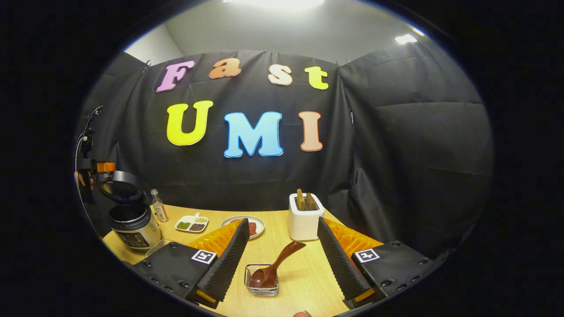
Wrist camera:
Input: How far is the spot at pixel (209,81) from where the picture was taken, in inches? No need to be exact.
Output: roughly 29 inches
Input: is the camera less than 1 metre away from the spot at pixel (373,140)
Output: yep
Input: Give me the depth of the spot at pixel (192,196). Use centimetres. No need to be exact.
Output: roughly 75 centimetres
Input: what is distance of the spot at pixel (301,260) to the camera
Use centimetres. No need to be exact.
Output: roughly 35 centimetres
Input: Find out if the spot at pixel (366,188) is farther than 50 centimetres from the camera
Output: yep
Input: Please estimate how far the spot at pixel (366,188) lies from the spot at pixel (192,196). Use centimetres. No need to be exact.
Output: roughly 115 centimetres
